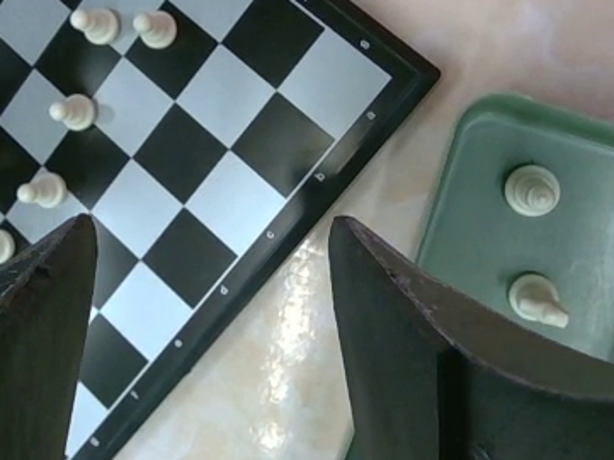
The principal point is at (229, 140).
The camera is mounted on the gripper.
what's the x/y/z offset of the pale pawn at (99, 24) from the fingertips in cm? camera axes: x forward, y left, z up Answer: 13.9, 5.2, 7.0
